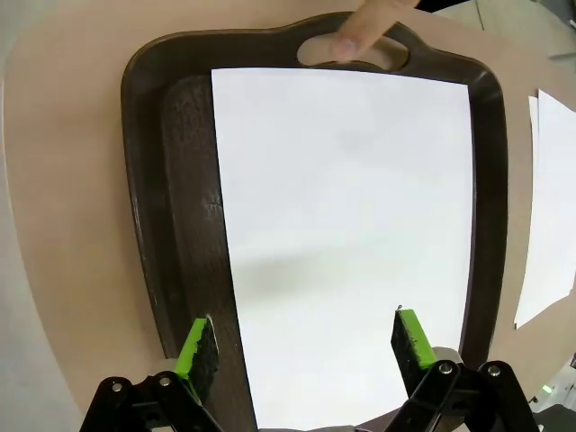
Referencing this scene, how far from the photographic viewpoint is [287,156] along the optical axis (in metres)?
0.197

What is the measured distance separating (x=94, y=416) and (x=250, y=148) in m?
0.158

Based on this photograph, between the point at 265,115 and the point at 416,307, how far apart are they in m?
0.195

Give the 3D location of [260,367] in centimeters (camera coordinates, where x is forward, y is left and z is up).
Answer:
(21.3, 1.9, -10.4)

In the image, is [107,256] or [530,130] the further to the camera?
[530,130]

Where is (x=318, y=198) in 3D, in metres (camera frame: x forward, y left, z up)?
(0.208, -0.019, 0.014)

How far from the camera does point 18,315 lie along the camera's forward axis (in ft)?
0.522

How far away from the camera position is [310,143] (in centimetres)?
20.1

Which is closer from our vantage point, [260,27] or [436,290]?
[260,27]

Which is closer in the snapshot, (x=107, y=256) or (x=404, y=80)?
(x=107, y=256)

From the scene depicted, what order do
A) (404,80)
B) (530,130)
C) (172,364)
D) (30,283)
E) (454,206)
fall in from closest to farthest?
(172,364) → (30,283) → (404,80) → (454,206) → (530,130)

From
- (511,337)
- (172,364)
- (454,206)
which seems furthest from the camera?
(511,337)

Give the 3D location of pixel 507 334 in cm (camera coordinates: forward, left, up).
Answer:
(33.4, -28.2, -14.7)

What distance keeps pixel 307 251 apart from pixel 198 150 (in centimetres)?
9.3

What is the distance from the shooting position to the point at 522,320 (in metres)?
0.344

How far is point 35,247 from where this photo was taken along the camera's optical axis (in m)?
0.159

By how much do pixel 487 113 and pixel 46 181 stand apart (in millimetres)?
343

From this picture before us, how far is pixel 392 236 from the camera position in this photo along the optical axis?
0.767ft

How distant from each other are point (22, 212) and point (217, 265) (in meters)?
0.132

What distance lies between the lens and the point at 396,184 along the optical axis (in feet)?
0.748

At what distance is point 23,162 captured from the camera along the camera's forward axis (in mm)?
150

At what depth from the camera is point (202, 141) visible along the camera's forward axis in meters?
0.180

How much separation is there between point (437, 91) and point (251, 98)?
0.153 metres
